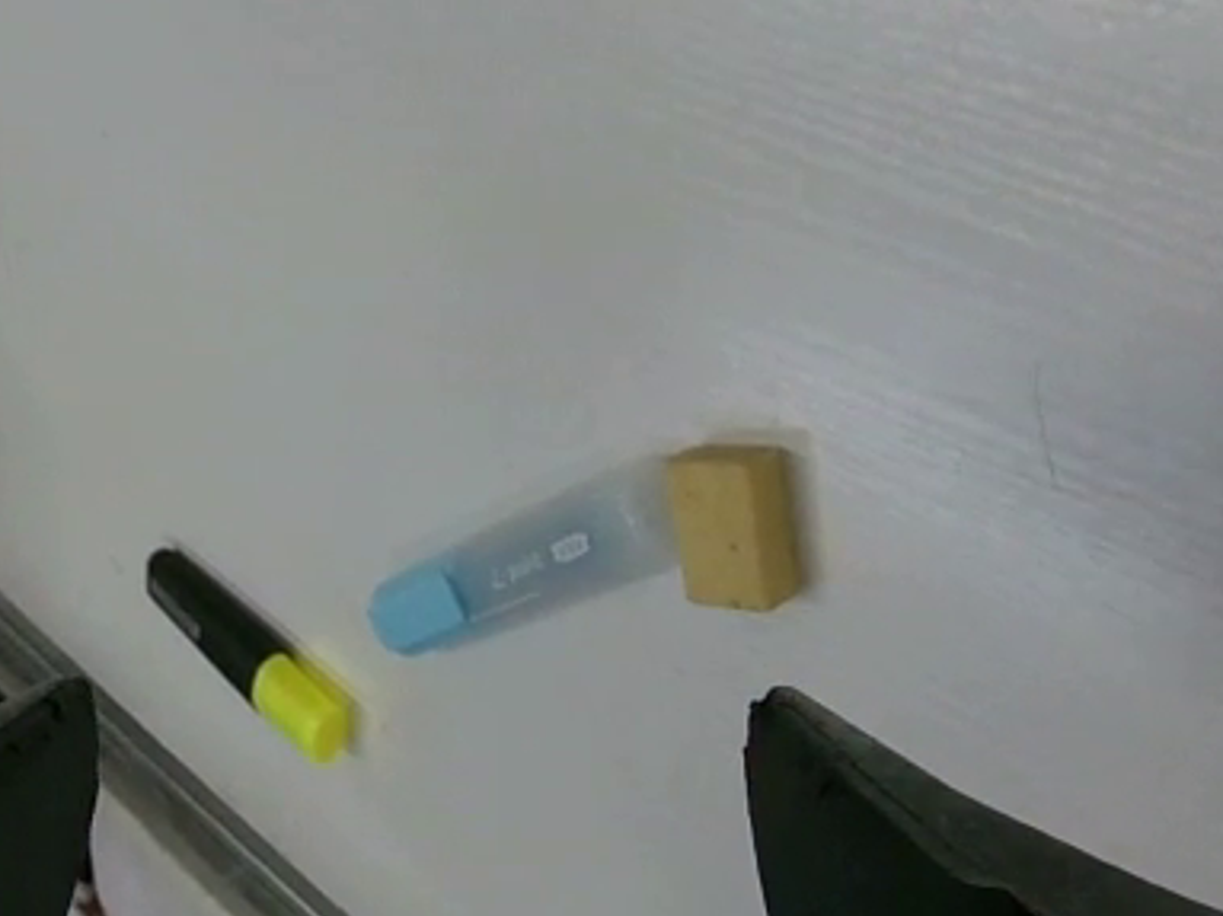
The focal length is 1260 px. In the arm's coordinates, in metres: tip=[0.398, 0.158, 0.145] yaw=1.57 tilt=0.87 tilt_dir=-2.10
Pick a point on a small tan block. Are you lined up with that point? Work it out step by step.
Small tan block: at (732, 493)
Spot straight below the gripper: (937, 429)
Error right in the image ~ -0.035 m
Error up in the image ~ -0.021 m
Image right, in the arm's axes = (cos(yaw), sin(yaw)) = (cos(1.57), sin(1.57)) = (0.001, 1.000)
Image up, in the arm's axes = (-sin(yaw), cos(yaw)) = (-1.000, 0.001)
Move = error right * image right + error up * image up = -0.035 * (0.001, 1.000) + (-0.021) * (-1.000, 0.001) = (0.021, -0.035) m
Target = tip + move = (0.398, 0.158) + (0.021, -0.035) = (0.419, 0.123) m
Distance to move = sqrt(0.021**2 + (-0.035)**2) = 0.041 m
Lined up (within 0.02 m)? 0.041 >= 0.02, so no
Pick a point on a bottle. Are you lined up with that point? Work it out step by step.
Bottle: at (589, 540)
Spot straight below the gripper: (937, 429)
Error right in the image ~ -0.073 m
Error up in the image ~ -0.046 m
Image right, in the arm's axes = (cos(yaw), sin(yaw)) = (cos(1.57), sin(1.57)) = (0.001, 1.000)
Image up, in the arm's axes = (-sin(yaw), cos(yaw)) = (-1.000, 0.001)
Move = error right * image right + error up * image up = -0.073 * (0.001, 1.000) + (-0.046) * (-1.000, 0.001) = (0.046, -0.073) m
Target = tip + move = (0.398, 0.158) + (0.046, -0.073) = (0.444, 0.085) m
Distance to move = sqrt(0.046**2 + (-0.073)**2) = 0.086 m
Lined up (within 0.02 m)? 0.086 >= 0.02, so no
